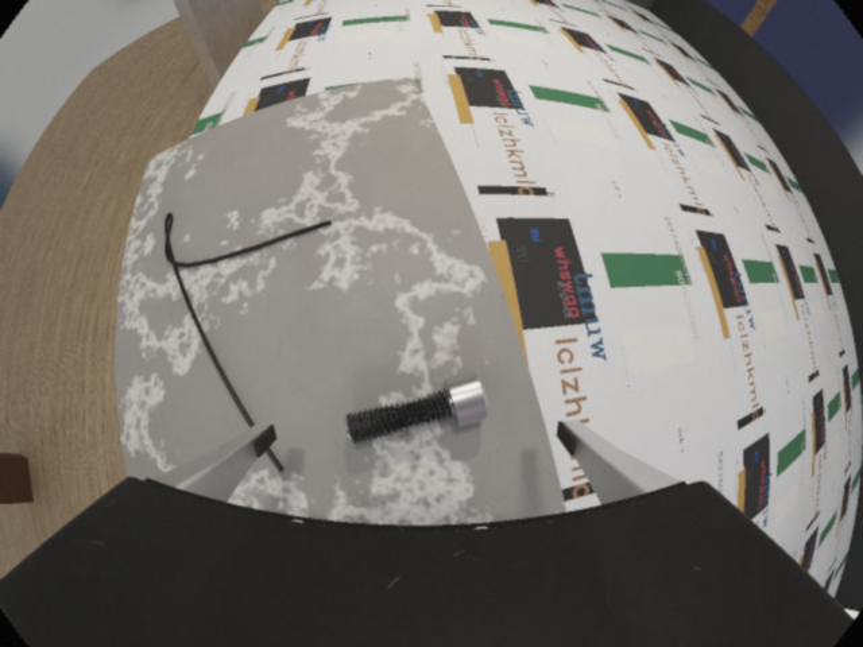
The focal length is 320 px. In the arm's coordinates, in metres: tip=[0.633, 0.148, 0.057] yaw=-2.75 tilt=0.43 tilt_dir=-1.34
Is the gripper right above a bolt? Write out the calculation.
Bolt: pixel (447, 403)
Spot straight below the gripper: (412, 430)
Gap right in the image ≈ 0.017 m
Gap up in the image ≈ 0.012 m
Image right, in the arm's axes = (cos(yaw), sin(yaw)) = (cos(-2.75), sin(-2.75)) = (-0.924, -0.382)
Image up, in the arm's axes = (-sin(yaw), cos(yaw)) = (0.382, -0.924)
Move = gap right × image right + gap up × image up = 0.017 × (-0.924, -0.382) + 0.012 × (0.382, -0.924) = (-0.011, -0.018) m
New position = tip + move = (0.633, 0.148) + (-0.011, -0.018) = (0.622, 0.130) m
Distance to move = √((-0.011)² + (-0.018)²) = 0.021 m
Lined up (within 0.02 m)? 0.021 ≥ 0.02, so no
